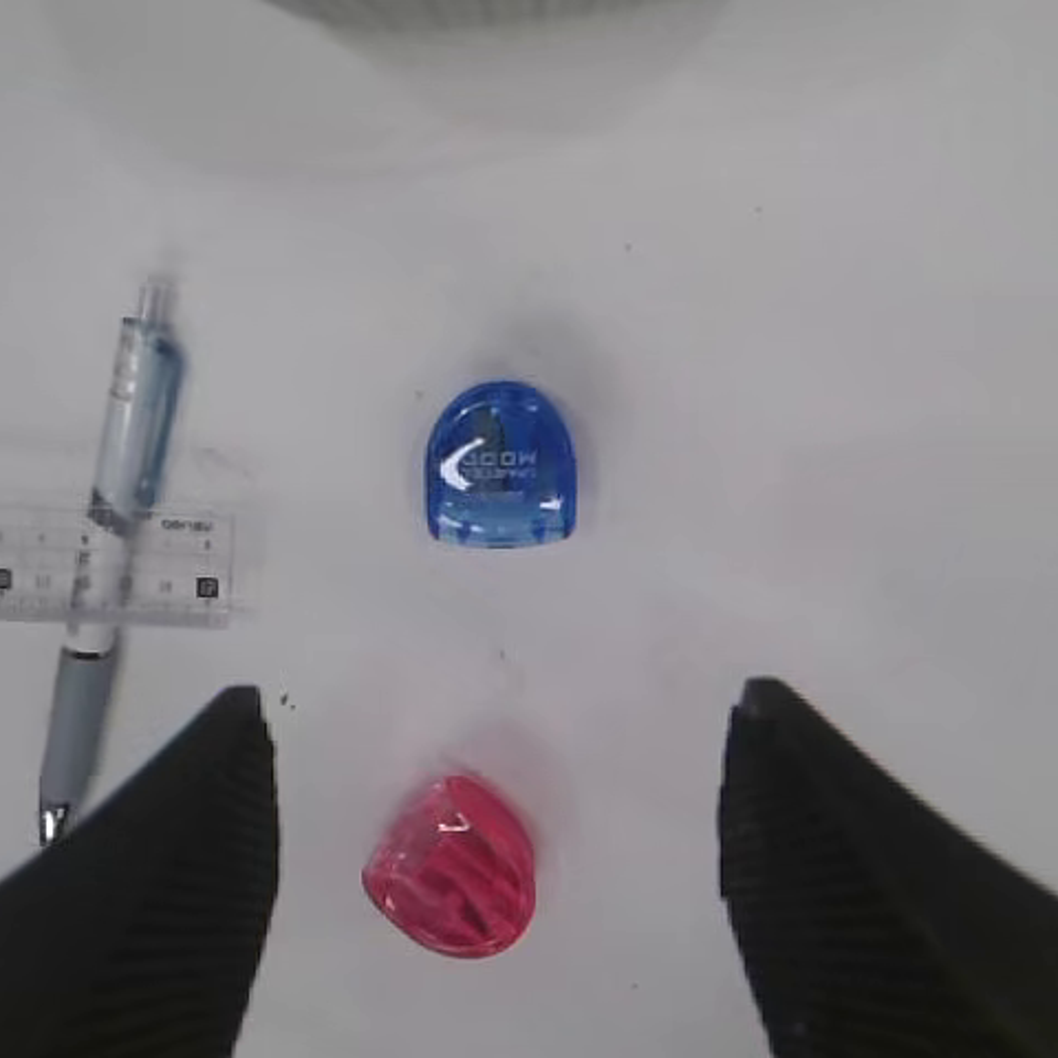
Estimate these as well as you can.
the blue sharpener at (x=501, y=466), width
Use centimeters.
3.6
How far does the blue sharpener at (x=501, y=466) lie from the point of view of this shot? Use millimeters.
254
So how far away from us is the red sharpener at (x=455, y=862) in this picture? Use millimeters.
269
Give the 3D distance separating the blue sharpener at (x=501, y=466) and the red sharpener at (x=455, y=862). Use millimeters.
100
